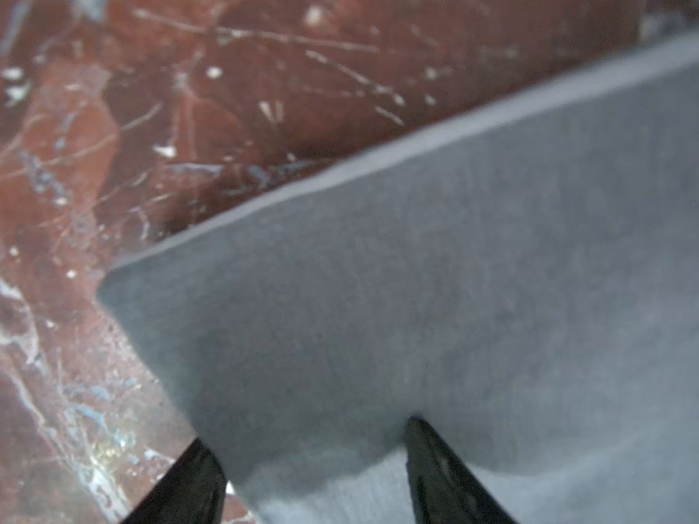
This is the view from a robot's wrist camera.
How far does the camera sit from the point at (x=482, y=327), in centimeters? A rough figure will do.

about 9 centimeters

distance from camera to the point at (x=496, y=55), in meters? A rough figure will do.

about 0.08 meters

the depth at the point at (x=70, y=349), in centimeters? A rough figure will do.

about 8 centimeters

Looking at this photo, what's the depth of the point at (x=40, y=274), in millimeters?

about 73 millimeters

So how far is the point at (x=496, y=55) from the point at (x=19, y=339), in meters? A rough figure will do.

about 0.15 meters

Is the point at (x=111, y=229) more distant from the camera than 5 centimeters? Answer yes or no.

yes

